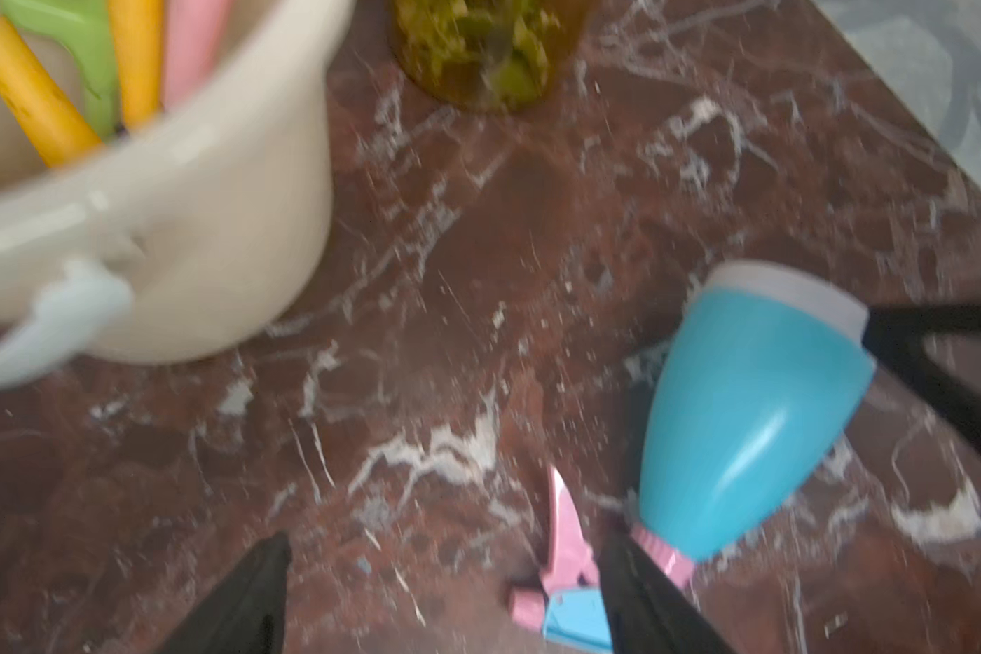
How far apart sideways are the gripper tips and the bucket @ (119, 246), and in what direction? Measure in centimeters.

Left 7.0 centimeters

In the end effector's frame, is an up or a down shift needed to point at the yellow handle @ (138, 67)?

Up

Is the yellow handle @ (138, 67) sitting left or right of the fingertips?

Left

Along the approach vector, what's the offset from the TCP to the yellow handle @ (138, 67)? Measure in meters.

0.172 meters

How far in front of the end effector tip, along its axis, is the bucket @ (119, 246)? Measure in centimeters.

3.4 centimeters

